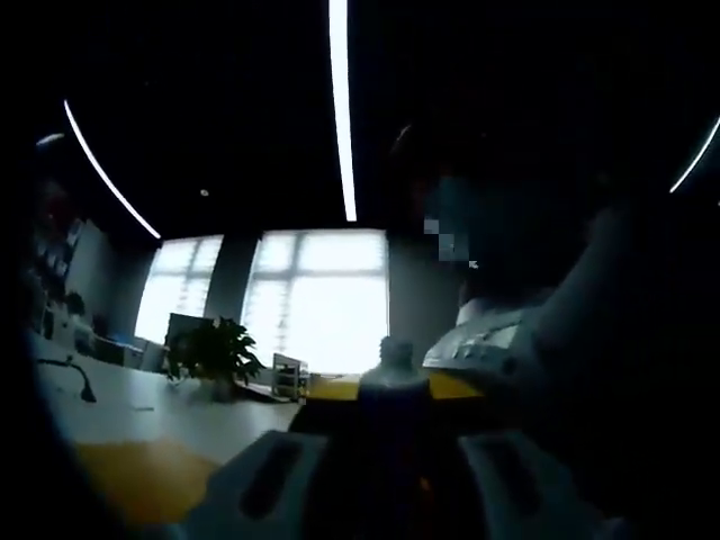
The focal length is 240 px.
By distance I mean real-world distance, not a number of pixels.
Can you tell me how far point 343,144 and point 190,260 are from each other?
3.060 m

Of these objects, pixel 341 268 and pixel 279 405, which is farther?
pixel 341 268

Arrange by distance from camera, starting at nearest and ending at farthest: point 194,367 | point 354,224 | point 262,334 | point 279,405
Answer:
point 194,367 → point 279,405 → point 262,334 → point 354,224

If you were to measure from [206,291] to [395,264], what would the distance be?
2.684 meters

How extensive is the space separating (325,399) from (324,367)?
2589mm

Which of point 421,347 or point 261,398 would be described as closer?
point 261,398

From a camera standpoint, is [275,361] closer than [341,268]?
Yes

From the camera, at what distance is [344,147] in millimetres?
1781

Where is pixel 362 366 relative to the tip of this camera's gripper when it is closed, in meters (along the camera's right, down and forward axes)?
(-0.220, 0.918, 2.311)

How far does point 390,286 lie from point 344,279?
570 mm

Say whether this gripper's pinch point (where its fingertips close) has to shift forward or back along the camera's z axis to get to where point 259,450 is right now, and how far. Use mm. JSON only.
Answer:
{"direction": "back", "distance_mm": 78}

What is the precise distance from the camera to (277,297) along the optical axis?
2721 millimetres

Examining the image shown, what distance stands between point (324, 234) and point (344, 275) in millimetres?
697

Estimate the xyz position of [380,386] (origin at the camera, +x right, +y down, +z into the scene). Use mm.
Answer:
(-1, 44, 88)

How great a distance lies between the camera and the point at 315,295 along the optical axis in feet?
9.077

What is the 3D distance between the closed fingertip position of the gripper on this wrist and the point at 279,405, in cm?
105.4

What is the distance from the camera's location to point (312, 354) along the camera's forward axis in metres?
2.457

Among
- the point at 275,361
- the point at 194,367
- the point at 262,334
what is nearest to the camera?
the point at 194,367

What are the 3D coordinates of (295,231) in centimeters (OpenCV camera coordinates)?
(-124.9, -65.0, 315.4)

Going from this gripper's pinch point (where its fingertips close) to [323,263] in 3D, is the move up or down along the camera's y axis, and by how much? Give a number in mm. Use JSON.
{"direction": "up", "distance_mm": 218}

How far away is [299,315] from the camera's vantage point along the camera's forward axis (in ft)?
8.679

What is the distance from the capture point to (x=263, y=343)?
246.2 centimetres

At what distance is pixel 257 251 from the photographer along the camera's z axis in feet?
9.749

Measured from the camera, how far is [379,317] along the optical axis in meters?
2.682

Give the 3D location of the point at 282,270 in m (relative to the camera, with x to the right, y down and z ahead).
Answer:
(-1.305, -0.083, 2.883)

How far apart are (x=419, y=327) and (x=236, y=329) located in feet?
6.649

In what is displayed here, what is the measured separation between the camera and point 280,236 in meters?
3.107
